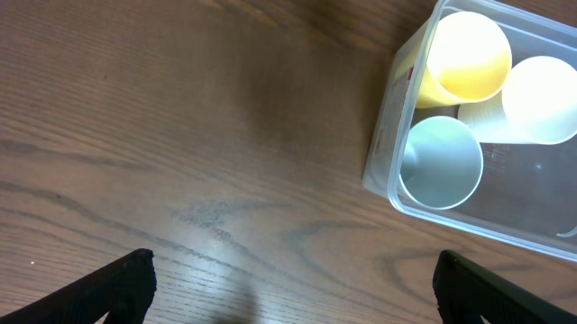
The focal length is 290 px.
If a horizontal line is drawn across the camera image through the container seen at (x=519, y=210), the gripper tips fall below it.
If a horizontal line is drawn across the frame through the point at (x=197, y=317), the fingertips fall above it.
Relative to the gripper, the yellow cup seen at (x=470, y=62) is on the right.
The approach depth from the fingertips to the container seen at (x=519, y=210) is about 21.1 cm.
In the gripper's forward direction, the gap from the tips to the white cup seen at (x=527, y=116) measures 17.2 cm.
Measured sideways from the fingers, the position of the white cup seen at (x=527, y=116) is 20.5 cm to the right.
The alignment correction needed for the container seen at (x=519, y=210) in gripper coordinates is 26.9 cm to the right and 12.8 cm down.
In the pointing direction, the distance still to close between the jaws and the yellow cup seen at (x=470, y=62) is 21.0 cm.
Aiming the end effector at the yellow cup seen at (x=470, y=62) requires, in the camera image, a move up.
